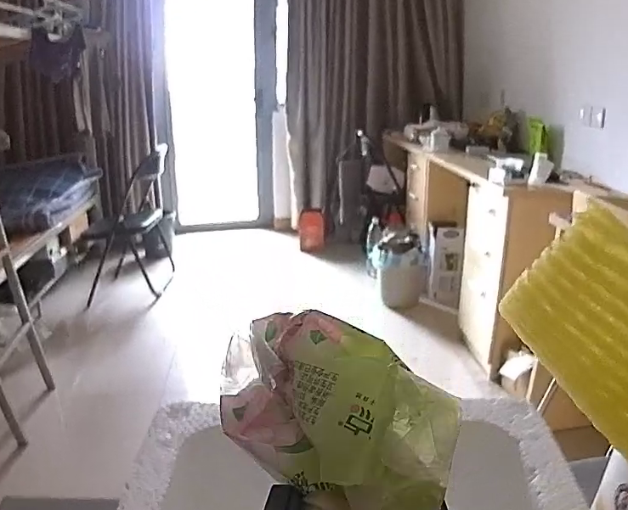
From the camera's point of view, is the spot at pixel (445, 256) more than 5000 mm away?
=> No.
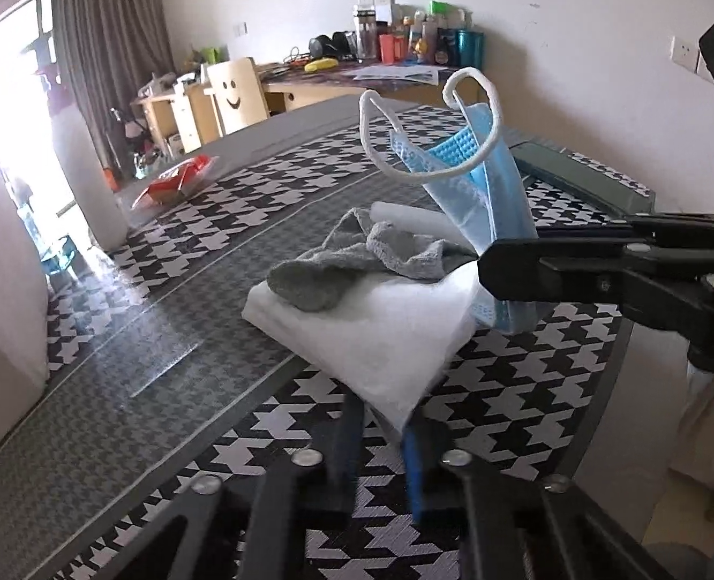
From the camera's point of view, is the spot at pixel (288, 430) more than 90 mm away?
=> Yes.
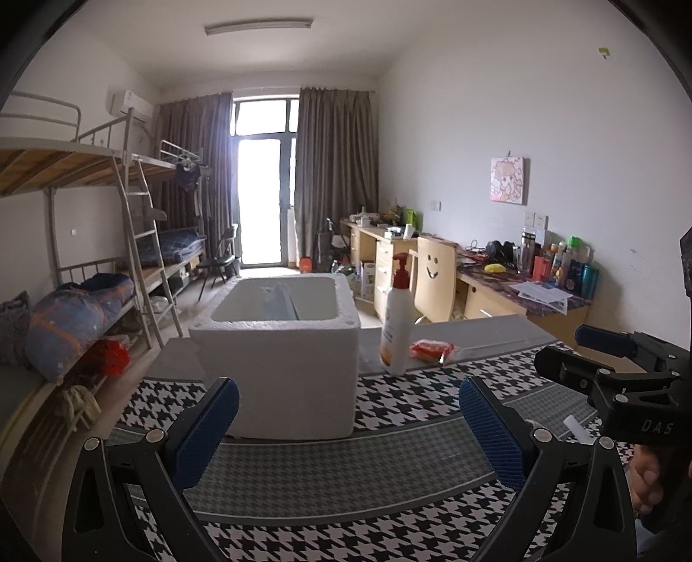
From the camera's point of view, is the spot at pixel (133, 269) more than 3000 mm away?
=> No.
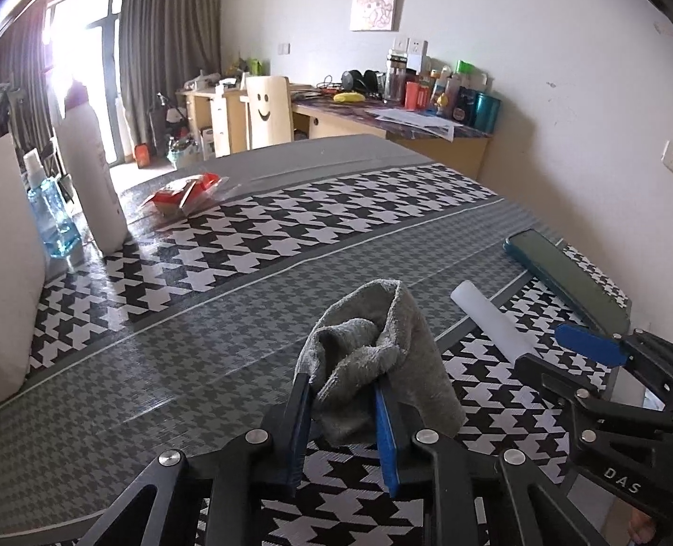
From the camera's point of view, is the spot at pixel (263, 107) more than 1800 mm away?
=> No.
